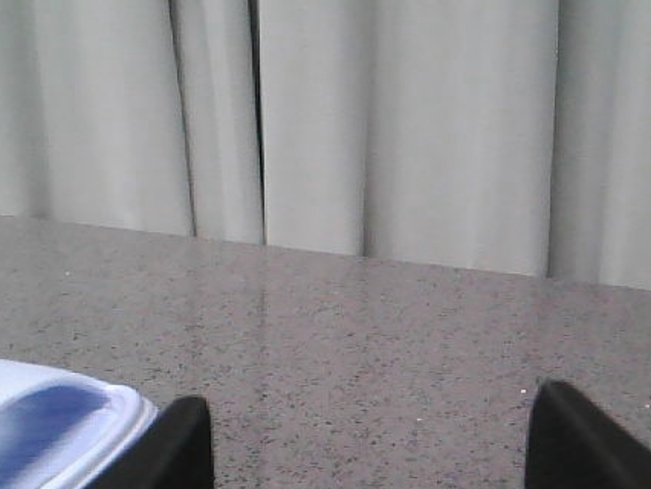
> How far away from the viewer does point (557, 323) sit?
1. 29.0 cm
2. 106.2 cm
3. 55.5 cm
3
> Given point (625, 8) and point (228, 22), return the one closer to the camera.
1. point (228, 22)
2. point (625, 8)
2
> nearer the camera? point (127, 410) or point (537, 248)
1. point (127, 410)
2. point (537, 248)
1
